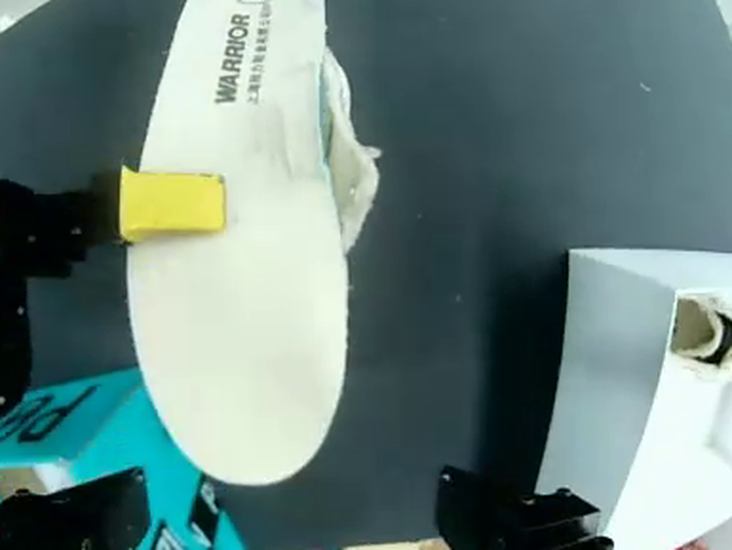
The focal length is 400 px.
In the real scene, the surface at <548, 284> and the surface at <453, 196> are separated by 0.120 meters, point to point.
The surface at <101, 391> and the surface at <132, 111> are 0.251 meters apart.
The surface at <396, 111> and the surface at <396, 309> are 0.163 meters apart.
